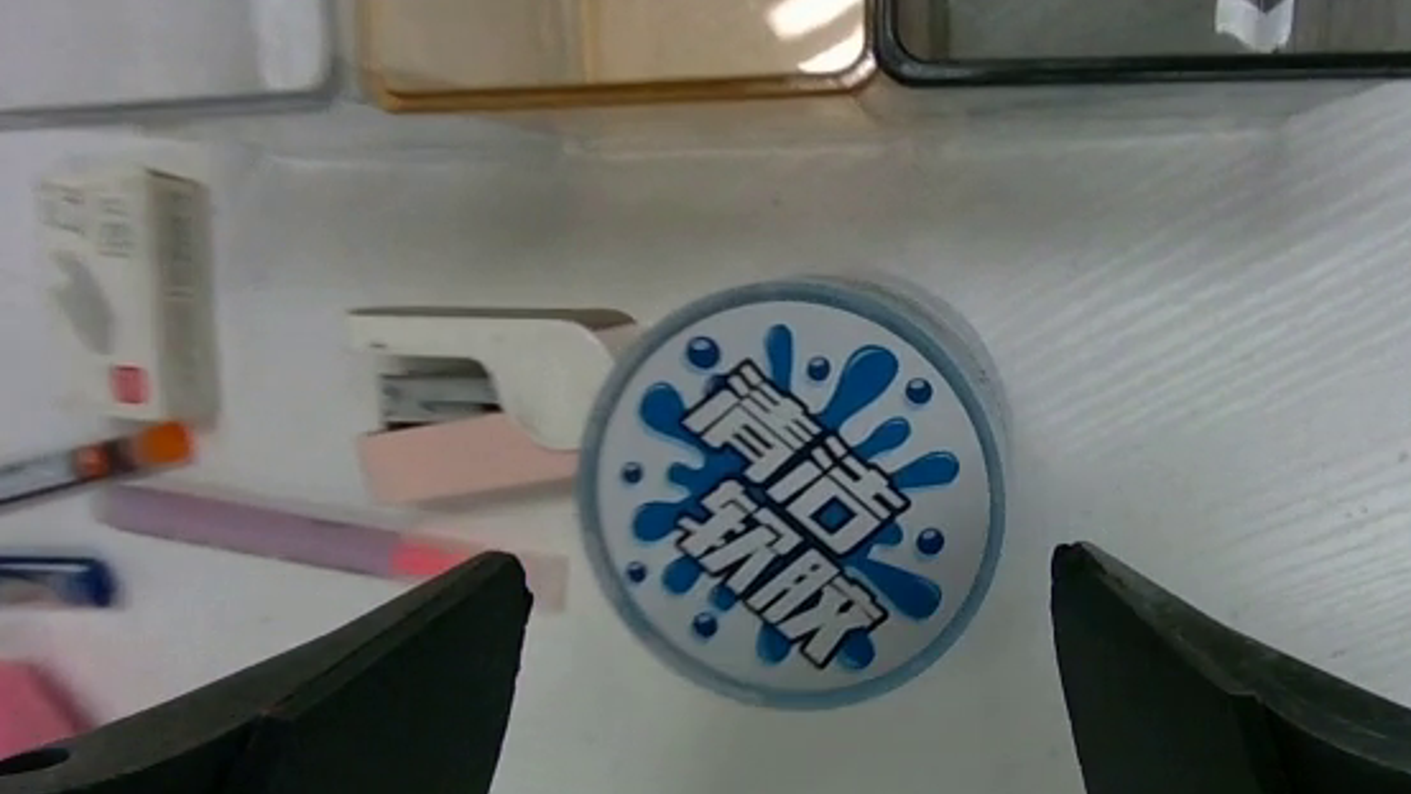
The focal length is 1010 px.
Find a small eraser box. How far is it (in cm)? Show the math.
Location: (116, 282)
Edge pixels: (123, 165), (133, 422)
Span in pixels = √((133 − 123)² + (422 − 165)²) = 257 px
True span ≈ 5.7 cm
Depth = focal length × true span / span in pixels = 1010 × 5.7 / 257 = 22.4 cm
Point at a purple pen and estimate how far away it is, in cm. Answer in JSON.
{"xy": [281, 529], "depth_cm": 23.6}
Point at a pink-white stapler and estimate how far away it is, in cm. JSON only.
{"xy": [486, 402], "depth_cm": 20.2}
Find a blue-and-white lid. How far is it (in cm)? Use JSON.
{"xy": [792, 488], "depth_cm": 14.7}
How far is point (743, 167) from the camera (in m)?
0.208
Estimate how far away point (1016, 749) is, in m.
0.219
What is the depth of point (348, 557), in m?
0.236
